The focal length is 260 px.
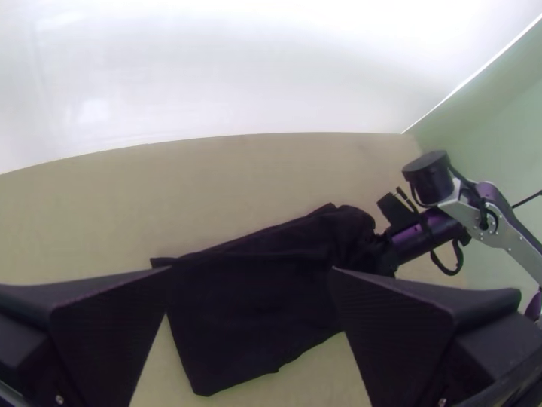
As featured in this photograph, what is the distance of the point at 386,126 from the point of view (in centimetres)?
91.3

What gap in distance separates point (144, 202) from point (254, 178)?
0.574 ft

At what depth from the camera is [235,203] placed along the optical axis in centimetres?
38.0

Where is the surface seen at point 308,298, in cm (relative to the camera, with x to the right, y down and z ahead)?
(5.6, 13.7, 36.0)

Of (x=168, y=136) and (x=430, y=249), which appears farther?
(x=168, y=136)

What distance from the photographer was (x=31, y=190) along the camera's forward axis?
0.812 feet

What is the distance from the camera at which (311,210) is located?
43.4 cm

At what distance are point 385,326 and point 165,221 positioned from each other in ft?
1.024

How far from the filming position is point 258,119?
1.996 ft

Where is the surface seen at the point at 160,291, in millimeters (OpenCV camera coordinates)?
(-42, 34, 89)

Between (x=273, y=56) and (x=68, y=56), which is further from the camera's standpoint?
(x=273, y=56)

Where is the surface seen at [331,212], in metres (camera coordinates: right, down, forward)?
(0.101, 0.014, 0.423)

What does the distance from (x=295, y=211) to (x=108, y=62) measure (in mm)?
385

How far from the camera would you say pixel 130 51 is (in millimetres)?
299

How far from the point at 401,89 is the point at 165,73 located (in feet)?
2.192

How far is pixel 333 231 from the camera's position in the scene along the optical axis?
1.278 feet

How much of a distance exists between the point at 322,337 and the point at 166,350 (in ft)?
0.729

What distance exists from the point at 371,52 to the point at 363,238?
41.3 cm

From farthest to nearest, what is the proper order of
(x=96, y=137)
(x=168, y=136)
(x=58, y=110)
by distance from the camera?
(x=168, y=136) → (x=96, y=137) → (x=58, y=110)

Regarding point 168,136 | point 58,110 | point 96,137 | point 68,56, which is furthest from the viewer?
point 168,136

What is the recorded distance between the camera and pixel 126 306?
2.55 inches

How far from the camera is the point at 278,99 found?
0.561m

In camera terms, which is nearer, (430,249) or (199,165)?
(430,249)
